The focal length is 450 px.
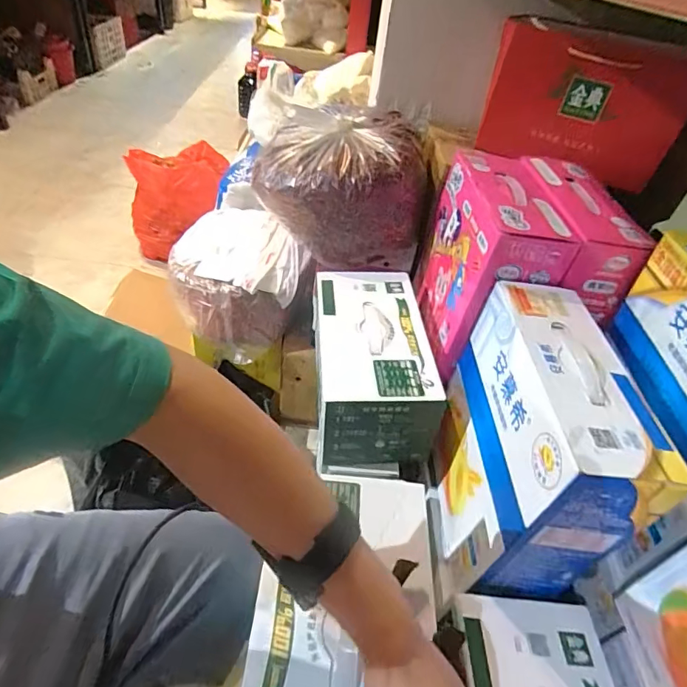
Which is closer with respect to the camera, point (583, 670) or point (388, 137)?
point (583, 670)

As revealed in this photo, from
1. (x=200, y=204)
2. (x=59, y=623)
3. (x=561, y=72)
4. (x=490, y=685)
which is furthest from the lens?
(x=200, y=204)

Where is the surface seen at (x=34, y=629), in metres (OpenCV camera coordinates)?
(-0.264, 0.239, 0.403)

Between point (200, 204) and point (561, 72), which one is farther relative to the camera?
point (200, 204)

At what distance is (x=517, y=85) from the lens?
0.770 meters

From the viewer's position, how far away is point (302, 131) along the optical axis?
0.786m

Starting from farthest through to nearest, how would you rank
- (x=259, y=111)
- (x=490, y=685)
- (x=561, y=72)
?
(x=259, y=111), (x=561, y=72), (x=490, y=685)

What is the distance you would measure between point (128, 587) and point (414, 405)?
0.361m

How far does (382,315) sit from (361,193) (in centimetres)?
20.6

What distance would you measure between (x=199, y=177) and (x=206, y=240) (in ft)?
1.743

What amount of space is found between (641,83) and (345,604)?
2.720 ft

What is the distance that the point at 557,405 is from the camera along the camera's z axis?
43.5 cm

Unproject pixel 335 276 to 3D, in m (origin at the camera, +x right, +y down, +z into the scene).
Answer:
(-0.014, -0.119, 0.761)

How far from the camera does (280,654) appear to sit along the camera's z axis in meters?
0.400

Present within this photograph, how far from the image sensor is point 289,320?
973mm

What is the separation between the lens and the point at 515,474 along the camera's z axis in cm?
48.1

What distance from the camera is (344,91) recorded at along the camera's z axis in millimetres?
1367

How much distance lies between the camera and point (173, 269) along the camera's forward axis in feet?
3.243

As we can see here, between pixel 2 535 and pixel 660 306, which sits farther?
pixel 660 306

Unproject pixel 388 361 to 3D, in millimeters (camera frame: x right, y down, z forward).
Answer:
(62, 20, 633)

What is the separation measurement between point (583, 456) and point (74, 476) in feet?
3.454

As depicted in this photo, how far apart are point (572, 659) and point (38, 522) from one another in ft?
1.851

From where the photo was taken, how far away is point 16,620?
401 mm
